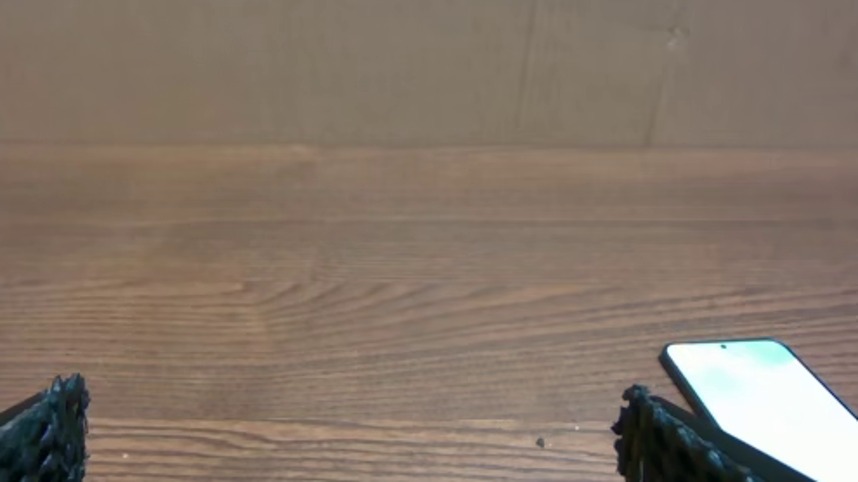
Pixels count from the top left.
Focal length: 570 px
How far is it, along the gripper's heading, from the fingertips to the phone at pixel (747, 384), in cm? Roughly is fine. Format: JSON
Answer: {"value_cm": 17}
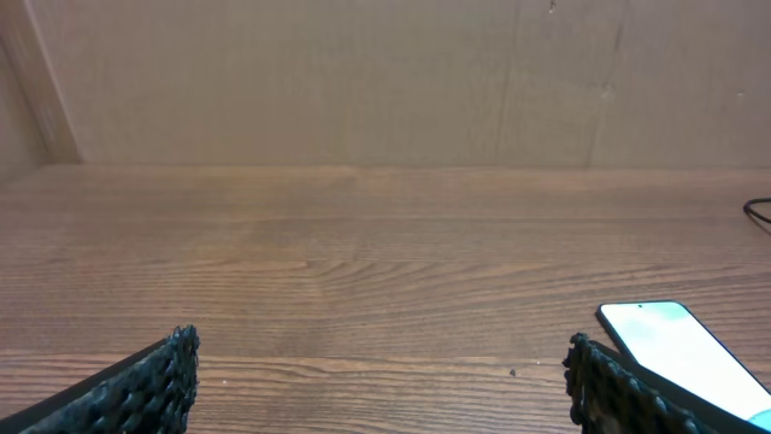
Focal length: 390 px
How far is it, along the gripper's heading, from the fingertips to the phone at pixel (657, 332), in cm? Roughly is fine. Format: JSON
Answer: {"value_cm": 17}
